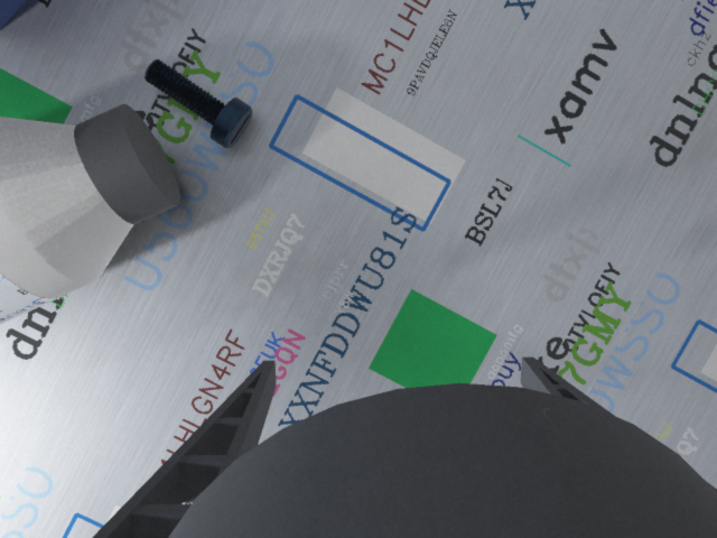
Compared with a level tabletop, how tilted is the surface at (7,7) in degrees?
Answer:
90 deg
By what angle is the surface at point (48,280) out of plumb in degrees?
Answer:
31 deg
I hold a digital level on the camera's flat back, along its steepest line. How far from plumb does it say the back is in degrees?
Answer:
85 deg
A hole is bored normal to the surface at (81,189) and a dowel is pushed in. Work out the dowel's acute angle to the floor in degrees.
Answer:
56 deg
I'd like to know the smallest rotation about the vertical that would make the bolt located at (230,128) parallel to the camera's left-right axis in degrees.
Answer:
34 deg
